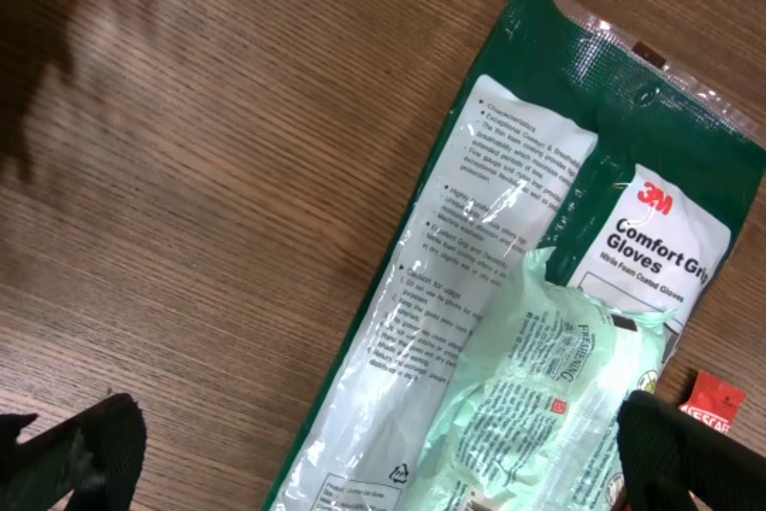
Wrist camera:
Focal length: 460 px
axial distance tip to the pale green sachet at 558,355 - 5 cm
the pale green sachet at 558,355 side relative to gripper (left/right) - Right
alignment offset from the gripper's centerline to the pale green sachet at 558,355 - 6 cm right; 2 cm down
